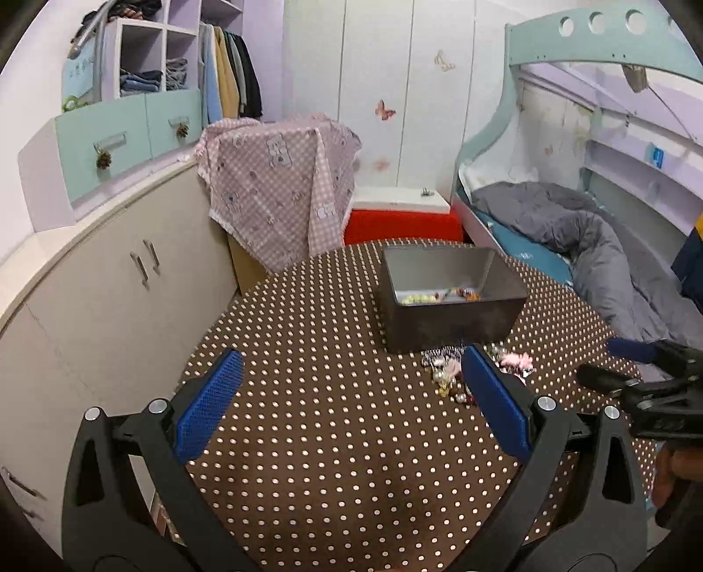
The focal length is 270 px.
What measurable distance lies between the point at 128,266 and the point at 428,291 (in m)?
0.717

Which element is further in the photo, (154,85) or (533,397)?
(154,85)

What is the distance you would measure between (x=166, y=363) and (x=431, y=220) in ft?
4.614

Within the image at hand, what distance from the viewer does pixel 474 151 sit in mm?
1504

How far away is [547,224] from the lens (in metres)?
1.019

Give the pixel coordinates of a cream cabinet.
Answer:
[110,286]

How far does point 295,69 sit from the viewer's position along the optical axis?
124.9cm

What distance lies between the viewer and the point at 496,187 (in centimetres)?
135.9

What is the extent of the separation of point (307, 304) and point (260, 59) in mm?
1562

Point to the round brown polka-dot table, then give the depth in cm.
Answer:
(308, 440), 18.3 cm

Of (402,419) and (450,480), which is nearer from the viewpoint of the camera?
(450,480)

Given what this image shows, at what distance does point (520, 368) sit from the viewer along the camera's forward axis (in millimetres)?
230

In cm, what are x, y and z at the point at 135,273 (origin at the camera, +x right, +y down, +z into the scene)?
(-59.0, 0.1, 56.3)

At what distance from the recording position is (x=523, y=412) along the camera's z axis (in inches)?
2.47

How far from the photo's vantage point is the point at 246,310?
30.1 cm

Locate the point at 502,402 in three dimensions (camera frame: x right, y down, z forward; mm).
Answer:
(50, 43, 73)

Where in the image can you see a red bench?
[399, 225]

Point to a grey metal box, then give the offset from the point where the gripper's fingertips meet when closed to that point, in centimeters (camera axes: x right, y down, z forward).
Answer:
[452,326], offset (9.5, 1.6, 11.4)

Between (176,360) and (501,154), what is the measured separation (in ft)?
6.832

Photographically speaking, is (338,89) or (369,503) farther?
(338,89)

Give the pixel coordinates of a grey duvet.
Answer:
[592,247]

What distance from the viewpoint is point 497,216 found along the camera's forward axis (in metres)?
1.225
